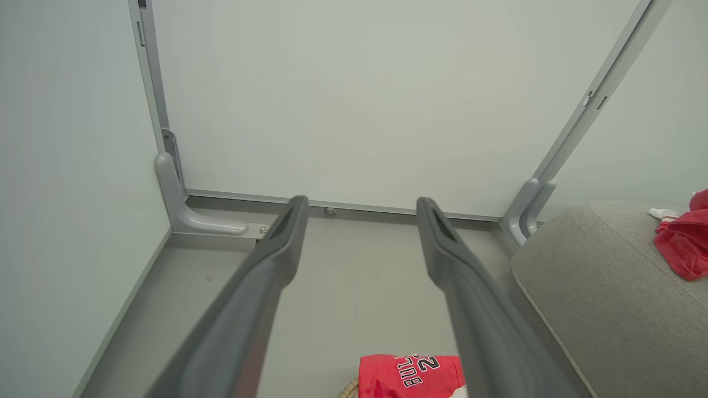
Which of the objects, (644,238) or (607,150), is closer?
(644,238)

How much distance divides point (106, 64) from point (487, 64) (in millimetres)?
665

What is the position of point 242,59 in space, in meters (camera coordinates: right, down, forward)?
(-0.218, -0.254, 0.515)

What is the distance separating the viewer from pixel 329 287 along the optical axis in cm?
62.6

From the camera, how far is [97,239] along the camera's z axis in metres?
0.34

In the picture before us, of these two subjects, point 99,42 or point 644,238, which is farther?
point 644,238

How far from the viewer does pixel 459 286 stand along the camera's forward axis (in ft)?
0.23

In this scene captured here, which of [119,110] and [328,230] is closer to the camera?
[119,110]

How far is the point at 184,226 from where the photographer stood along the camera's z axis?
56.3cm

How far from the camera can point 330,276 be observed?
0.65 m

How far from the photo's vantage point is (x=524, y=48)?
564 mm

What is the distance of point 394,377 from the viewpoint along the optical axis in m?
0.35

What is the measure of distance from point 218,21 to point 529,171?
33.26 inches

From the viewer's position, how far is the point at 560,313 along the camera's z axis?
1.620ft

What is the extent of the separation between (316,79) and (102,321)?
1.778 ft

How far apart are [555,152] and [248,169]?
0.83 metres

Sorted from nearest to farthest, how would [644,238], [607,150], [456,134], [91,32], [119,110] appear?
[91,32] < [119,110] < [644,238] < [456,134] < [607,150]

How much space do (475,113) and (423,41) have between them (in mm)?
219

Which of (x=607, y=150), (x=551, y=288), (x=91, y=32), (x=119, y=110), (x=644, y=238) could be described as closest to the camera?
(x=91, y=32)

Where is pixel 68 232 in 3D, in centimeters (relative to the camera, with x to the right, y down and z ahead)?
(-33.5, 5.0, 29.6)

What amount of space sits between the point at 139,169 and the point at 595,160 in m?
1.12

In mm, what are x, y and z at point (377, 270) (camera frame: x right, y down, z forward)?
(58, 208, 692)

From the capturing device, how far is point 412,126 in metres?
0.64
